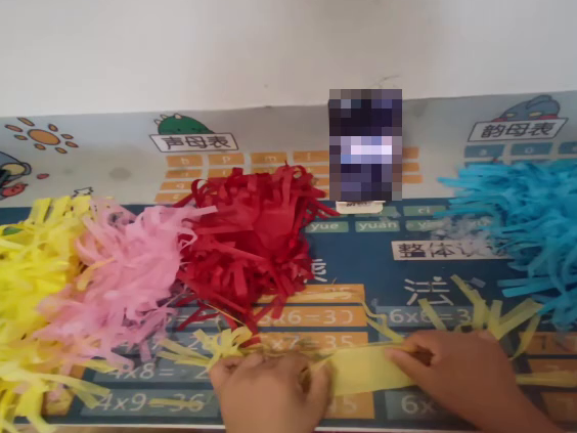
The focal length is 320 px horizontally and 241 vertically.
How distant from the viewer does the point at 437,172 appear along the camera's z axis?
51.1 centimetres

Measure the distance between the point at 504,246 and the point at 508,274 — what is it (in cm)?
5.4

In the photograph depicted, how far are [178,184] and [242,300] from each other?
31.2 centimetres

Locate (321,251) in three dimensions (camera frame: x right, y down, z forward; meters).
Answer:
(0.044, 0.062, 0.425)

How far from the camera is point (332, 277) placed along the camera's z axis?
1.270 ft

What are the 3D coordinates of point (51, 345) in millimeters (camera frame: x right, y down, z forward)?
(-254, 185, 344)

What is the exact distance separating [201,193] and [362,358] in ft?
1.22

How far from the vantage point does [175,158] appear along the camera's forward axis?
59.9 centimetres

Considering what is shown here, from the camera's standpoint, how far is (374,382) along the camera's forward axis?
0.28m

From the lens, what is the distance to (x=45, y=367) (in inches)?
12.92

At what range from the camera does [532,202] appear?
410 millimetres

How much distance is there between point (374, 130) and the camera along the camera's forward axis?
39.8cm

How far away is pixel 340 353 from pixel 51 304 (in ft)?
1.03

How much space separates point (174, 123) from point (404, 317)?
0.48 meters

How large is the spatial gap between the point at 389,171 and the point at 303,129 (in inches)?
6.24

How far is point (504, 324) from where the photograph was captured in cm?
30.6

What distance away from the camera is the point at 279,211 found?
476 mm

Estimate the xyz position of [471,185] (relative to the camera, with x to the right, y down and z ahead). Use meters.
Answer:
(0.266, -0.058, 0.463)
